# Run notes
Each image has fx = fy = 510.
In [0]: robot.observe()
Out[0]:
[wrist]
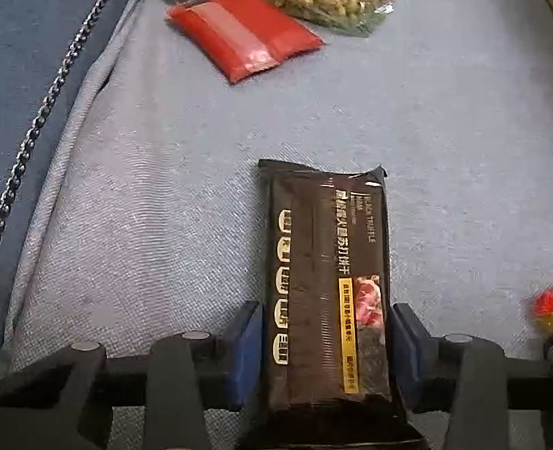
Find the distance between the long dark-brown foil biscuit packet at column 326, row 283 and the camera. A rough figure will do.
roughly 15 cm
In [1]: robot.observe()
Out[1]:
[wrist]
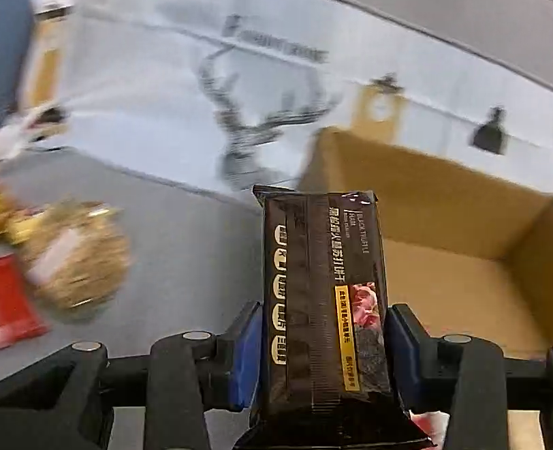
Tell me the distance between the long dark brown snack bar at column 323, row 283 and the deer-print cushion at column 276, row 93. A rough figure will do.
roughly 48 cm
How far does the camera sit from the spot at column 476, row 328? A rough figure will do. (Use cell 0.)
roughly 17 cm
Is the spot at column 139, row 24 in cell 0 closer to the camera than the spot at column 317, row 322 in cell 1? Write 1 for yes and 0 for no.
0
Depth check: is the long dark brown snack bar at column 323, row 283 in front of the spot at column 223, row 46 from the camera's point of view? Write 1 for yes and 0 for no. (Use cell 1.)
1
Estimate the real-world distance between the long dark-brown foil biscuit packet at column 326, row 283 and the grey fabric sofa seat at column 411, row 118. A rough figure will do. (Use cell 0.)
roughly 12 cm
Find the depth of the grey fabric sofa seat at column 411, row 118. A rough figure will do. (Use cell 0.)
roughly 24 cm
